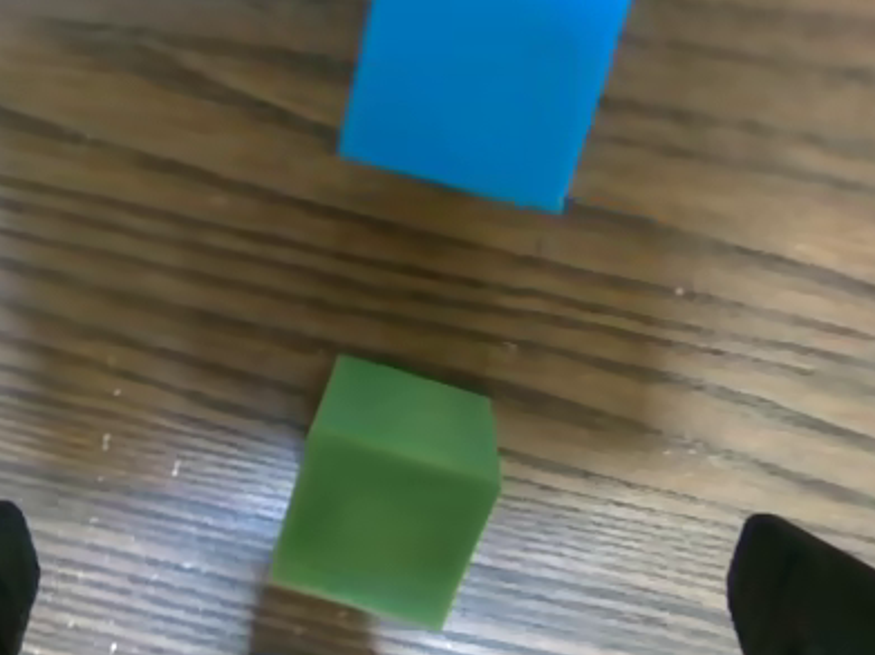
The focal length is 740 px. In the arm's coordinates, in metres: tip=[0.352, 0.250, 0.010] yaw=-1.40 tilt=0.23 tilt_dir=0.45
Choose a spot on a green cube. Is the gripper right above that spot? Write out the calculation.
Green cube: pixel (390, 490)
Going straight down, the gripper lands at: (379, 549)
Offset right in the picture ≈ 0.001 m
Offset up in the picture ≈ 0.011 m
Picture right, in the arm's axes = (cos(yaw), sin(yaw)) = (cos(-1.40), sin(-1.40)) = (0.170, -0.985)
Picture up, in the arm's axes = (-sin(yaw), cos(yaw)) = (0.985, 0.170)
Move = offset right × picture right + offset up × picture up = 0.001 × (0.170, -0.985) + 0.011 × (0.985, 0.170) = (0.011, 0.001) m
Goal = tip + move = (0.352, 0.250) + (0.011, 0.001) = (0.363, 0.251) m
Distance to move = √(0.011² + 0.001²) = 0.011 m
Lined up (within 0.02 m)? 0.011 < 0.02, so yes
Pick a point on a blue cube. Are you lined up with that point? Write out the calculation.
Blue cube: pixel (486, 61)
Going straight down, the gripper lands at: (379, 549)
Offset right in the picture ≈ 0.011 m
Offset up in the picture ≈ 0.062 m
Picture right, in the arm's axes = (cos(yaw), sin(yaw)) = (cos(-1.40), sin(-1.40)) = (0.170, -0.985)
Picture up, in the arm's axes = (-sin(yaw), cos(yaw)) = (0.985, 0.170)
Move = offset right × picture right + offset up × picture up = 0.011 × (0.170, -0.985) + 0.062 × (0.985, 0.170) = (0.063, 0.000) m
Goal = tip + move = (0.352, 0.250) + (0.063, 0.000) = (0.415, 0.250) m
Distance to move = √(0.063² + 0.000²) = 0.063 m
Lined up (within 0.02 m)? 0.063 ≥ 0.02, so no
